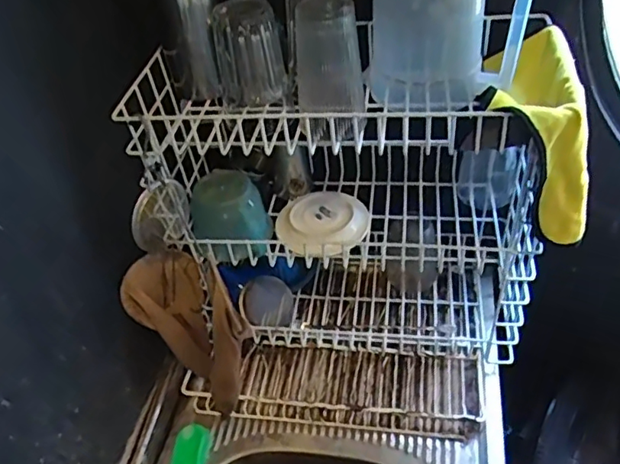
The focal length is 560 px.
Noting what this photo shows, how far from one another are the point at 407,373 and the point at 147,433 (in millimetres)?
387

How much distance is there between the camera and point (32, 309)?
1.821ft

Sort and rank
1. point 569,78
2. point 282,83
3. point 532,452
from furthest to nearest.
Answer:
point 532,452 → point 282,83 → point 569,78

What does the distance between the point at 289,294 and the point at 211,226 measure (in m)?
0.22

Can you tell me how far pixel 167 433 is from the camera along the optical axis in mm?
832

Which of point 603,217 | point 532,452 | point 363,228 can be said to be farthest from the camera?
point 532,452

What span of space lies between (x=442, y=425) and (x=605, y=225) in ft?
1.43

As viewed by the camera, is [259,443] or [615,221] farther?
[615,221]

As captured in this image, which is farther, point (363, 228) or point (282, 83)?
point (363, 228)

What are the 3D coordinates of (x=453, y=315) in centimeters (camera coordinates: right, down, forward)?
(23.3, 13.6, 90.5)

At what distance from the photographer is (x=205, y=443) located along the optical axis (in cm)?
79.5

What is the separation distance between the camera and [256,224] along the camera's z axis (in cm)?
74.6

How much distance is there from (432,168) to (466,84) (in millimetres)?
195

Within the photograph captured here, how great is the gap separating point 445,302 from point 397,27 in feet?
1.50

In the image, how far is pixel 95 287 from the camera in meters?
0.67

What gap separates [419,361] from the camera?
0.85 meters

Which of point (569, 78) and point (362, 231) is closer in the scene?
point (569, 78)

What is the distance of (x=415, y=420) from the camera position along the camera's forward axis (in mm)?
782

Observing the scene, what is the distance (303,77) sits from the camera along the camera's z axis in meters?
0.63

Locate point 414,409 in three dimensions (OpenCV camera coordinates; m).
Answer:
(0.153, 0.261, 0.816)

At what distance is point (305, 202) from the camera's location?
2.675 feet

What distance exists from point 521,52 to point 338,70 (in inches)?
8.56

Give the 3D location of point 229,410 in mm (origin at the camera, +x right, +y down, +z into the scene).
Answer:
(-119, 264, 820)
